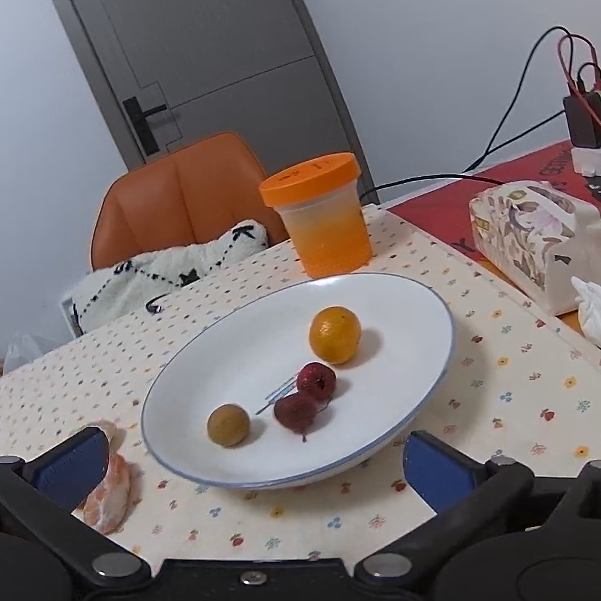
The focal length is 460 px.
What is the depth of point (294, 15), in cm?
155.1
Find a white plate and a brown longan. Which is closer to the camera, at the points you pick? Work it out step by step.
White plate: pixel (402, 309), depth ≈ 31.1 cm
Brown longan: pixel (229, 423), depth ≈ 28.2 cm
Comparison: 28.2 < 31.1
Closer: brown longan
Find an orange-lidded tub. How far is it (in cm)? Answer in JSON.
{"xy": [321, 216], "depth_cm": 43.6}
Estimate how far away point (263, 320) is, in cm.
37.5
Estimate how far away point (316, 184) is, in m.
0.41
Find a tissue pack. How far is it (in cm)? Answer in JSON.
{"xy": [550, 241], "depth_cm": 25.1}
